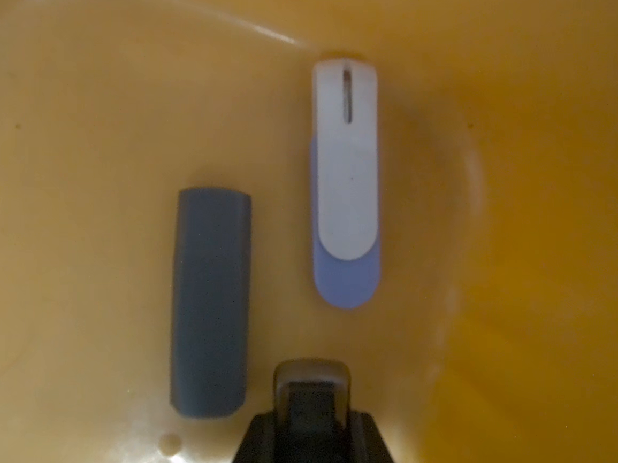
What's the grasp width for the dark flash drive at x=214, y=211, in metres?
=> 0.019m
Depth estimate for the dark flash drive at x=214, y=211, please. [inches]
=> 3.6in
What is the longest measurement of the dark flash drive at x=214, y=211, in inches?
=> 2.2in
